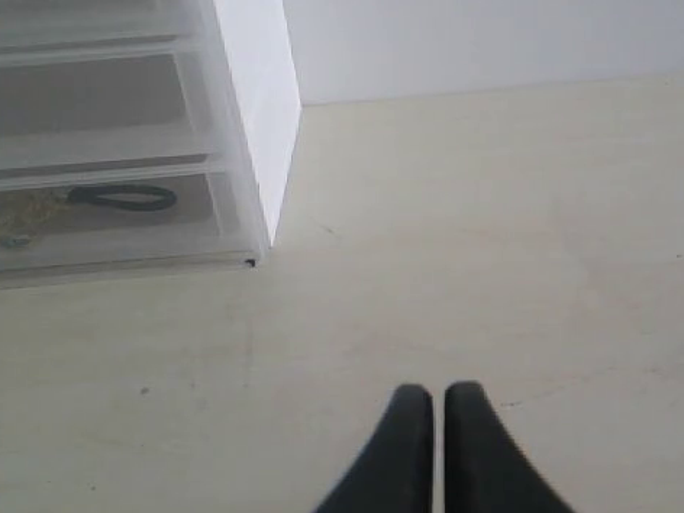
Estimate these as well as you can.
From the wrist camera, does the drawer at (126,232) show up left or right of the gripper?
Left

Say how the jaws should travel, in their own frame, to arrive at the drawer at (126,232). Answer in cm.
20.0 cm to the left, 8.4 cm down, 34.1 cm forward

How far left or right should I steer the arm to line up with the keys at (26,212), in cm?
25.3 cm to the left

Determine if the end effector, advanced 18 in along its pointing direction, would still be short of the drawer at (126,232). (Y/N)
N

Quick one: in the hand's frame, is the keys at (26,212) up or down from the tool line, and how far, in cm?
6.6 cm down

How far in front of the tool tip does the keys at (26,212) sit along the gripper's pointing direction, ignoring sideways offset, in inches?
~12.9 in

